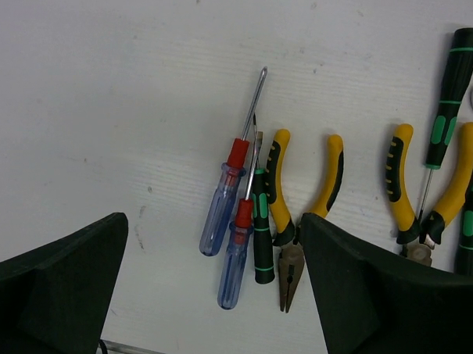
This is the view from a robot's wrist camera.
(1) how much to nudge the hand left or right for the short green-and-black screwdriver at pixel (263, 244)
In centimeters, please. No need to be exact.
Solution: 4 cm right
(2) What about the long green-and-black screwdriver at pixel (450, 88), within 9 cm of the jaw tips? (Y/N)
Solution: N
(3) Tell me how much farther the gripper must advance to line up with the short green-and-black screwdriver at pixel (263, 244). In centimeters, please. No need to be exact.
Solution: roughly 4 cm
